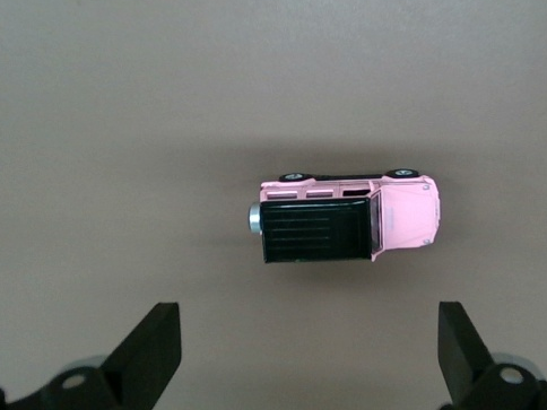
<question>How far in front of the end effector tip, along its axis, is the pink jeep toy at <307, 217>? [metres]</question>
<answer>0.121</answer>
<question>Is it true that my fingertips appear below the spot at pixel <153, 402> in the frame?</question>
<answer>no</answer>
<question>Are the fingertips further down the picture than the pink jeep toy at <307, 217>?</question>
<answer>yes</answer>
